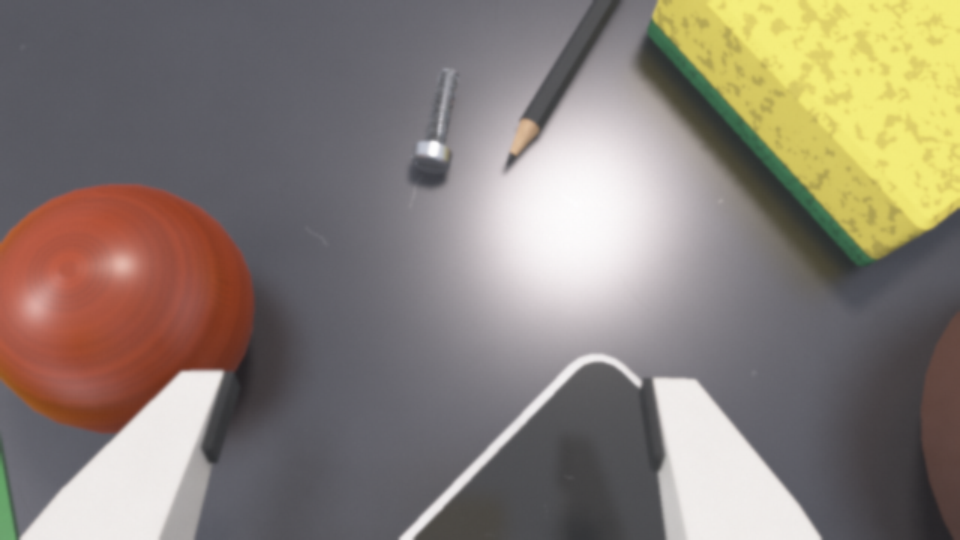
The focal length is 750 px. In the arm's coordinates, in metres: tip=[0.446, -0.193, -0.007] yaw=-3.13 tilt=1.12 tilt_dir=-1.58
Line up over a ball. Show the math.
Ball: pixel (117, 303)
Going straight down, the gripper lands at: (440, 417)
Offset right in the image ≈ -0.063 m
Offset up in the image ≈ 0.014 m
Image right, in the arm's axes = (cos(yaw), sin(yaw)) = (cos(-3.13), sin(-3.13)) = (-1.000, -0.012)
Image up, in the arm's axes = (-sin(yaw), cos(yaw)) = (0.012, -1.000)
Move = offset right × image right + offset up × image up = -0.063 × (-1.000, -0.012) + 0.014 × (0.012, -1.000) = (0.063, -0.013) m
Target = tip + move = (0.446, -0.193) + (0.063, -0.013) = (0.509, -0.206) m
Distance to move = √(0.063² + (-0.013)²) = 0.064 m
Lined up already (within 0.02 m)? 0.064 ≥ 0.02, so no
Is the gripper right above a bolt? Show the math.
Bolt: pixel (437, 128)
Going straight down, the gripper lands at: (440, 417)
Offset right in the image ≈ -0.003 m
Offset up in the image ≈ 0.080 m
Image right, in the arm's axes = (cos(yaw), sin(yaw)) = (cos(-3.13), sin(-3.13)) = (-1.000, -0.012)
Image up, in the arm's axes = (-sin(yaw), cos(yaw)) = (0.012, -1.000)
Move = offset right × image right + offset up × image up = -0.003 × (-1.000, -0.012) + 0.080 × (0.012, -1.000) = (0.004, -0.080) m
Target = tip + move = (0.446, -0.193) + (0.004, -0.080) = (0.450, -0.273) m
Distance to move = √(0.004² + (-0.080)²) = 0.080 m
Lined up (within 0.02 m)? 0.080 ≥ 0.02, so no
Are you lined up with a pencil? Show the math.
Pencil: pixel (561, 74)
Going straight down, the gripper lands at: (440, 417)
Offset right in the image ≈ 0.033 m
Offset up in the image ≈ 0.101 m
Image right, in the arm's axes = (cos(yaw), sin(yaw)) = (cos(-3.13), sin(-3.13)) = (-1.000, -0.012)
Image up, in the arm's axes = (-sin(yaw), cos(yaw)) = (0.012, -1.000)
Move = offset right × image right + offset up × image up = 0.033 × (-1.000, -0.012) + 0.101 × (0.012, -1.000) = (-0.032, -0.101) m
Target = tip + move = (0.446, -0.193) + (-0.032, -0.101) = (0.414, -0.294) m
Distance to move = √((-0.032)² + (-0.101)²) = 0.106 m
Lined up (within 0.02 m)? 0.106 ≥ 0.02, so no
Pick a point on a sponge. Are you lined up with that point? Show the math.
Sponge: pixel (836, 104)
Going straight down, the gripper lands at: (440, 417)
Offset right in the image ≈ 0.100 m
Offset up in the image ≈ 0.078 m
Image right, in the arm's axes = (cos(yaw), sin(yaw)) = (cos(-3.13), sin(-3.13)) = (-1.000, -0.012)
Image up, in the arm's axes = (-sin(yaw), cos(yaw)) = (0.012, -1.000)
Move = offset right × image right + offset up × image up = 0.100 × (-1.000, -0.012) + 0.078 × (0.012, -1.000) = (-0.099, -0.079) m
Target = tip + move = (0.446, -0.193) + (-0.099, -0.079) = (0.347, -0.272) m
Distance to move = √((-0.099)² + (-0.079)²) = 0.127 m
Lined up (within 0.02 m)? 0.127 ≥ 0.02, so no
